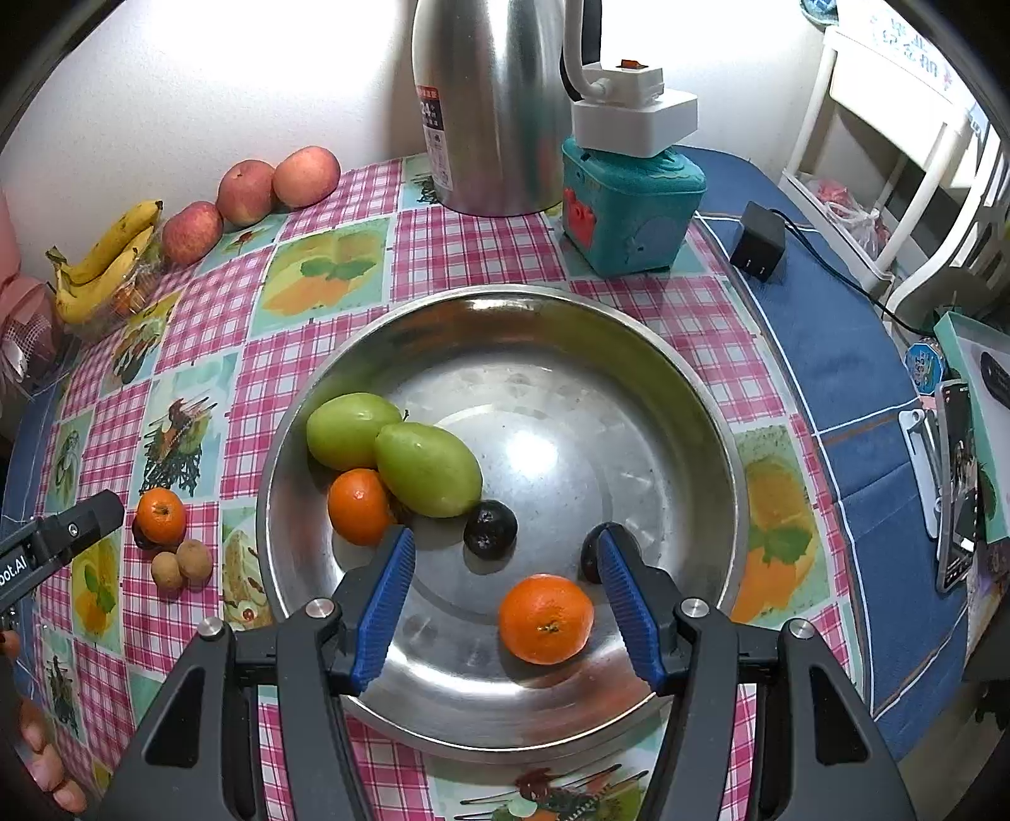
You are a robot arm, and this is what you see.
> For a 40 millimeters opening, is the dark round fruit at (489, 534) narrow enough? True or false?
True
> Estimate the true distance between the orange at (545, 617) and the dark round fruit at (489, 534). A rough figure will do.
Roughly 4 centimeters
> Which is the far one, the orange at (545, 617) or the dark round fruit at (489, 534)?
The dark round fruit
